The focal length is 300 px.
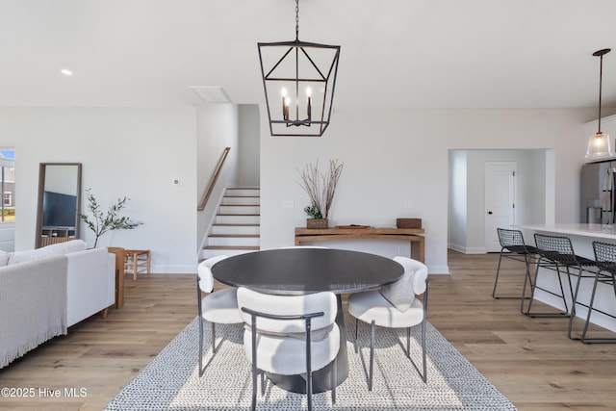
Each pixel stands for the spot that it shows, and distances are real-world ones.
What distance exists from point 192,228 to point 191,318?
2101 millimetres

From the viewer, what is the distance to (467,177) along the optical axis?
6.79 meters

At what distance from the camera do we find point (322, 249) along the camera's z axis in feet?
8.74

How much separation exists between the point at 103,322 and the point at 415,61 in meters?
4.06

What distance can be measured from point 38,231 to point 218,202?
9.39 feet

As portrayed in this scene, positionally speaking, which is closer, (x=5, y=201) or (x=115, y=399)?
(x=115, y=399)

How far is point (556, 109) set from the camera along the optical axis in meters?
4.82

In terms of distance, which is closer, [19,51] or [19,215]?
[19,51]

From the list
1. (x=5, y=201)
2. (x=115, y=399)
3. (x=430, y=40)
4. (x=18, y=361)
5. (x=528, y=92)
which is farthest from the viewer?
(x=5, y=201)

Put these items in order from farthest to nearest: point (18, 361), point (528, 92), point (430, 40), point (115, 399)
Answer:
point (528, 92) > point (430, 40) > point (18, 361) > point (115, 399)

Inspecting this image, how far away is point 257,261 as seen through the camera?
216 centimetres

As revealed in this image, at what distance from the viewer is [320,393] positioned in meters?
1.81

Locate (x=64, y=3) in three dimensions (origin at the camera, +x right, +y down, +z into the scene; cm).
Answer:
(-183, -151, 228)

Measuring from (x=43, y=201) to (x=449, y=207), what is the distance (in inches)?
320

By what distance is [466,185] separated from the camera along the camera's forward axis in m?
6.78

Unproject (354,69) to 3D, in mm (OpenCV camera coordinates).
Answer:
(526, -1531, 3434)

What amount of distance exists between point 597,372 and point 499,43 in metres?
2.76

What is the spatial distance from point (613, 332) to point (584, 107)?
3774mm

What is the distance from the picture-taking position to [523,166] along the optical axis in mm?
6773

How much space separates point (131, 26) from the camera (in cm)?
257

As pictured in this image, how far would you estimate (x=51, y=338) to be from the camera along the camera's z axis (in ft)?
7.84

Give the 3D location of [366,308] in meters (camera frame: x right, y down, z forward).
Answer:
(0.37, 0.66, 1.94)
